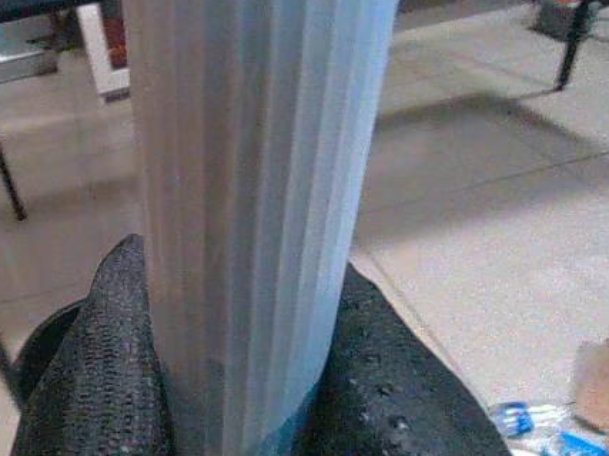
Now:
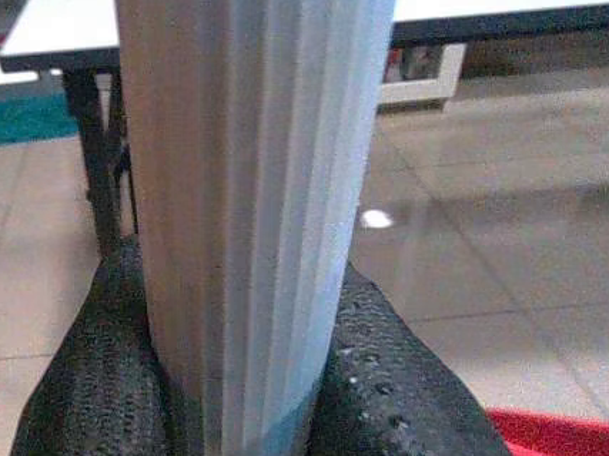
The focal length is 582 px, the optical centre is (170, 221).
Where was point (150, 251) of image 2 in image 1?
on the gripper
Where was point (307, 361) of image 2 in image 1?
on the gripper
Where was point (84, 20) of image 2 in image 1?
out of view
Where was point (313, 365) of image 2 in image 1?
on the gripper
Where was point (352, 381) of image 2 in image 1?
on the gripper
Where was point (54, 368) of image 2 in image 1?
on the gripper
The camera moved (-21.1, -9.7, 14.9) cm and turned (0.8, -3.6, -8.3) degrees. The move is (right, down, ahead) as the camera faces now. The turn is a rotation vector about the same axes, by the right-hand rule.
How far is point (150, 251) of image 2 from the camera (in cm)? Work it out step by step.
In image 1: it moves with the camera, so can't triangulate
Depth: about 6.0 cm
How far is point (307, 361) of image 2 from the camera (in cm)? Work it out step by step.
In image 1: it moves with the camera, so can't triangulate
Depth: about 6.2 cm
